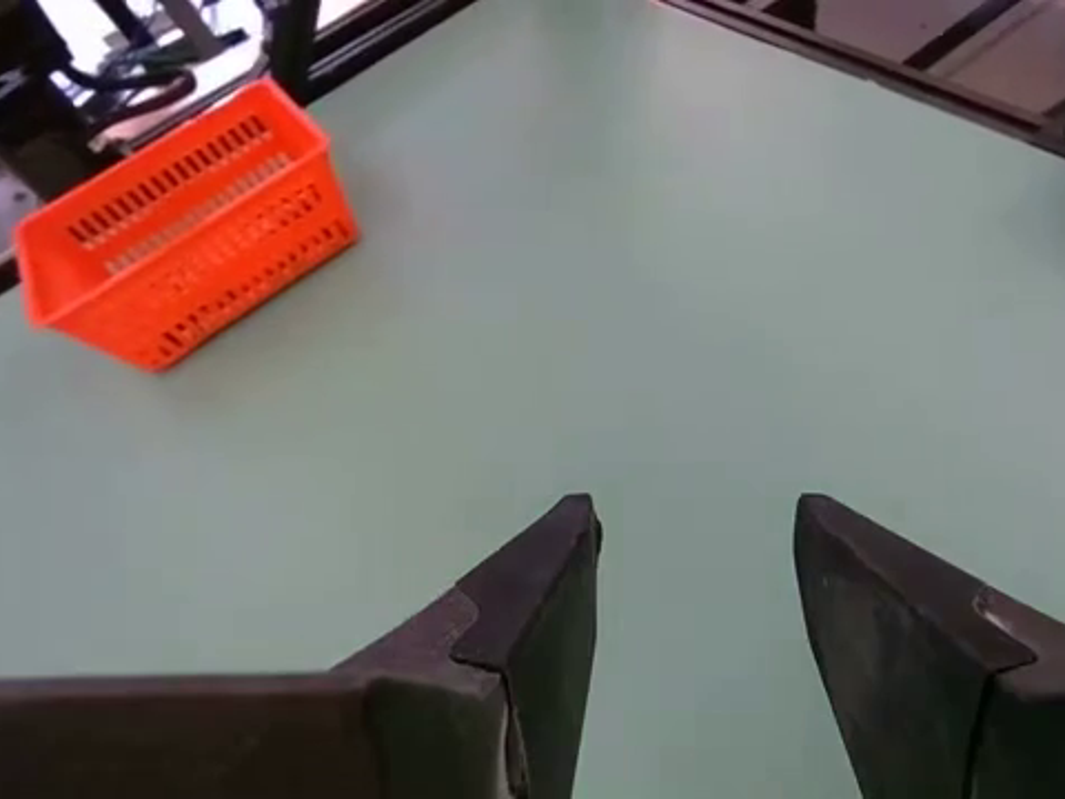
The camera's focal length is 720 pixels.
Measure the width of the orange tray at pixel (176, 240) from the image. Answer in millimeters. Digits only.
141

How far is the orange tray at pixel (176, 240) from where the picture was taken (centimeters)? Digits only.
31.0

